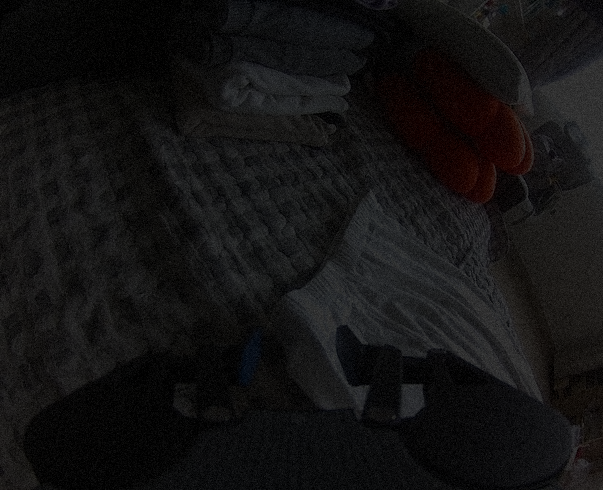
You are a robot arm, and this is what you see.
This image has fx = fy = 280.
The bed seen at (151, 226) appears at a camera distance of 0.19 m.
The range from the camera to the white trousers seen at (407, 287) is 0.28 m.
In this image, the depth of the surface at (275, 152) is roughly 0.30 m.
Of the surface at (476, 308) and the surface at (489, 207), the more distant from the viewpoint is the surface at (489, 207).
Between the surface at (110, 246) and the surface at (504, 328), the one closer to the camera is the surface at (110, 246).
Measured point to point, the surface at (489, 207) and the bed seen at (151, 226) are 0.80 m apart.
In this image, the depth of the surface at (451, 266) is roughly 0.33 m.
